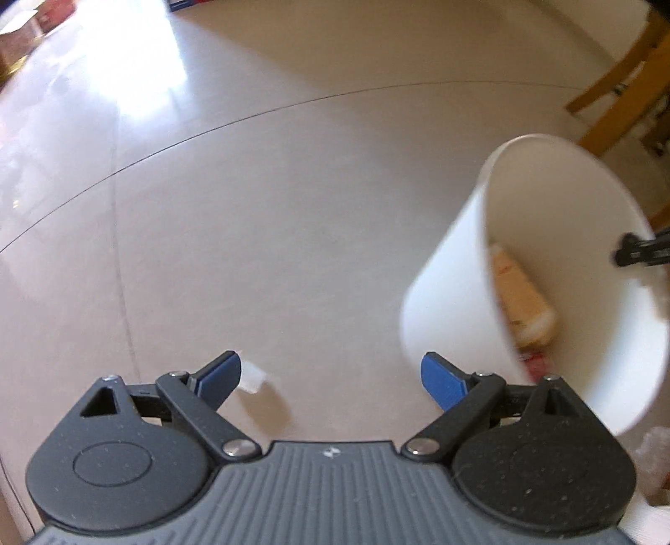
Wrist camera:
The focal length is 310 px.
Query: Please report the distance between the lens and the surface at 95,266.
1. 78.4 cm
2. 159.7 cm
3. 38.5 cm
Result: 3. 38.5 cm
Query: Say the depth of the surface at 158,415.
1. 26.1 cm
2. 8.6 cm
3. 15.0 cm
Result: 2. 8.6 cm
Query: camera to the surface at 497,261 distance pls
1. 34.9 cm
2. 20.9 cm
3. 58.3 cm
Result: 1. 34.9 cm
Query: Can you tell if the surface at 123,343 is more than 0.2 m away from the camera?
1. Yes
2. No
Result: 1. Yes
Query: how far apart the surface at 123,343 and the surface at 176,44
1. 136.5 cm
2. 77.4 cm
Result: 2. 77.4 cm
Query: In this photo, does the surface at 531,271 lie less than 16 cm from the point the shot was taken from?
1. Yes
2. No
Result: 2. No
